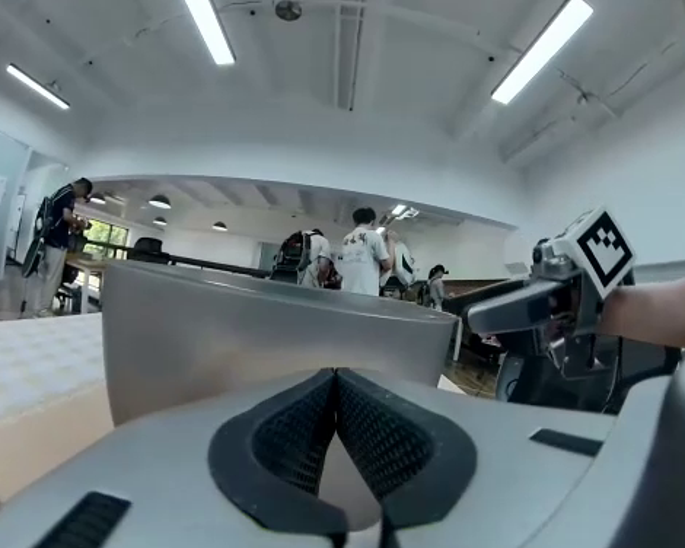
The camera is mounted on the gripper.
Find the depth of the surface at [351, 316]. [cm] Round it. 16 cm.
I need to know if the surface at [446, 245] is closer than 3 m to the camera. No.
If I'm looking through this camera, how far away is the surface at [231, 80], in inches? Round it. 102 in.
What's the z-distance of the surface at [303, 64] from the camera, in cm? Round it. 237 cm.
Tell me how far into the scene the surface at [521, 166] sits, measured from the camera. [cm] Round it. 339 cm.
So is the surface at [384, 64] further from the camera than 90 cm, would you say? Yes.
